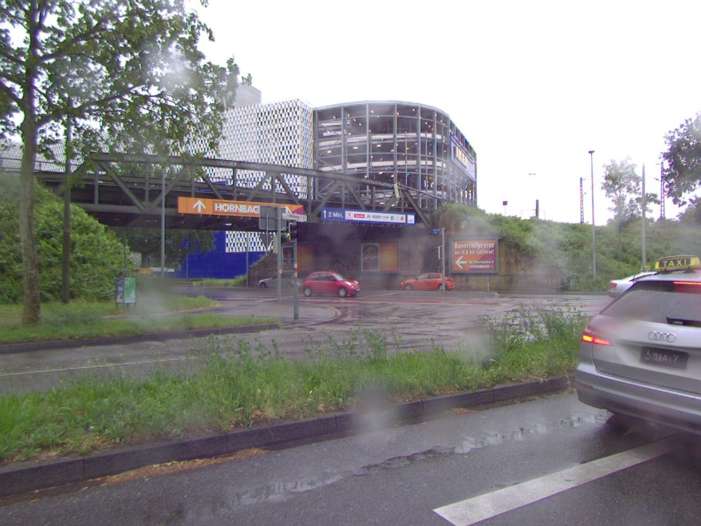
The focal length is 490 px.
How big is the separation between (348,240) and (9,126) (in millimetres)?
33547

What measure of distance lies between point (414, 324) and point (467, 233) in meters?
29.0

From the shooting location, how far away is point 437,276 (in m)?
36.3

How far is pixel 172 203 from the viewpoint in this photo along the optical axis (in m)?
33.3

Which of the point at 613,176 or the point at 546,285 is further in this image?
the point at 613,176

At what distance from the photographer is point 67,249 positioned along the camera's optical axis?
2238cm

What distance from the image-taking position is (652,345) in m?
3.90

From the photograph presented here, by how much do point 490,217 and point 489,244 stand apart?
302cm

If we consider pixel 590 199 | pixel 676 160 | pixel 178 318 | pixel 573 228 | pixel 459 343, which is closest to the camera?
pixel 459 343

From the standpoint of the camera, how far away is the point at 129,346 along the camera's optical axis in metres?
11.4

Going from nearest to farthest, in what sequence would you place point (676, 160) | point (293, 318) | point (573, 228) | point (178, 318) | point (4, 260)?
1. point (178, 318)
2. point (293, 318)
3. point (4, 260)
4. point (573, 228)
5. point (676, 160)

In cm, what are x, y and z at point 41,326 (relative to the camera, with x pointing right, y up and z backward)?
(-677, -135, -1062)

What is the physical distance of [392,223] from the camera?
4148cm

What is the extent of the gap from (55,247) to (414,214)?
28.8 m

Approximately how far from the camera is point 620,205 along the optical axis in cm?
4843

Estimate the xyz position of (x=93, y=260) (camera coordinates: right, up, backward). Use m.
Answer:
(-12.15, 0.11, -23.01)

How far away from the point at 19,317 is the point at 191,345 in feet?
12.8

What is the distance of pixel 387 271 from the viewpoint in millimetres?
43880

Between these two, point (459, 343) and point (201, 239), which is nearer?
point (459, 343)

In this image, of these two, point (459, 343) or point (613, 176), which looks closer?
point (459, 343)

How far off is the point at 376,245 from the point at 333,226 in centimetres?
444

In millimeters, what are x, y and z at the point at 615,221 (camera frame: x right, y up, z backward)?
(25384, 3842, -48054)

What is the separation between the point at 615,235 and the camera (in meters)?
48.6
